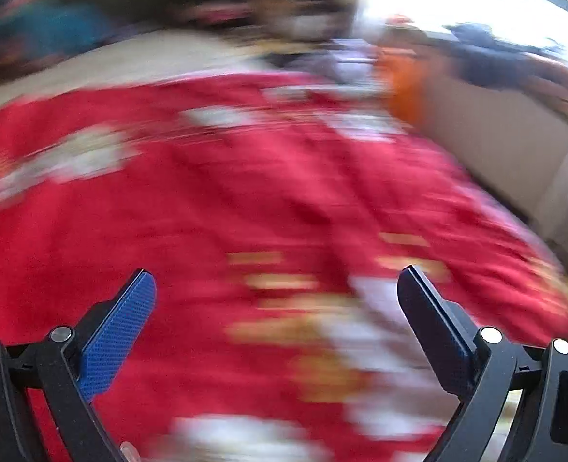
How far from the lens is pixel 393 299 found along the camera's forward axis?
24.4 centimetres

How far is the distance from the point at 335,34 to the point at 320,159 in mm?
1593

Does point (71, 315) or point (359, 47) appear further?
point (359, 47)

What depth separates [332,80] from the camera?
134.3cm

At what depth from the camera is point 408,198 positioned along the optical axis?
14.66 inches

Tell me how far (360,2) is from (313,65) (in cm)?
63.2

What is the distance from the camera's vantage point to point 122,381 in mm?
166

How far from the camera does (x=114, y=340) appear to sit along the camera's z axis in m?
0.078

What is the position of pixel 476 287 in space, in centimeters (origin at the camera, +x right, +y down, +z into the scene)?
(21.6, 7.0, 28.2)

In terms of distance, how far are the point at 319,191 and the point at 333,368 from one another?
197 mm

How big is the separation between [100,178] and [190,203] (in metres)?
0.124

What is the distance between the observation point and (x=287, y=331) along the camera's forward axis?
219 mm

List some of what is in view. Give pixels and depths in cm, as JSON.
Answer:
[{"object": "bed", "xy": [30, 86], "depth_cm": 60.3}, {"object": "red flowered quilt", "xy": [223, 197], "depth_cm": 31.6}]

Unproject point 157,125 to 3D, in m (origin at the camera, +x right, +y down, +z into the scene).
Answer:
(-0.201, -0.163, 0.419)

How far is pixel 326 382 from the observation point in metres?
0.194

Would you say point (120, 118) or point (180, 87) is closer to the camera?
point (120, 118)

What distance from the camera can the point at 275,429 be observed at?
16.7cm

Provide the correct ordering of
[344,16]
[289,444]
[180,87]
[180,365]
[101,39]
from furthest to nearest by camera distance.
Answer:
[344,16]
[101,39]
[180,87]
[180,365]
[289,444]
